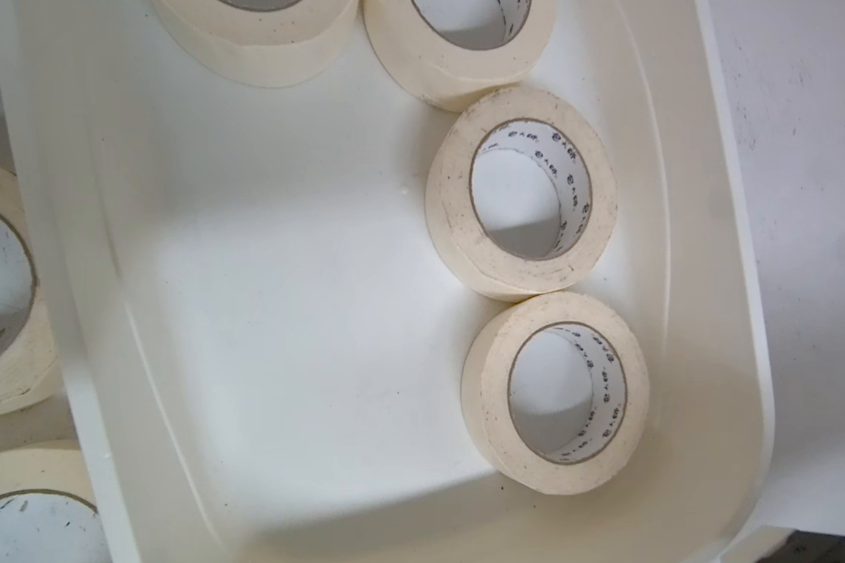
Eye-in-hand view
Input: If the camera pans steadily, which direction, right or left, keeps the white storage box @ [266, 321] in view the longest?
Output: Left.
Input: If the two vertical halves of the frame changed places, would the part of the white storage box @ [266, 321] be found to the right of the centre line?
Output: Yes.
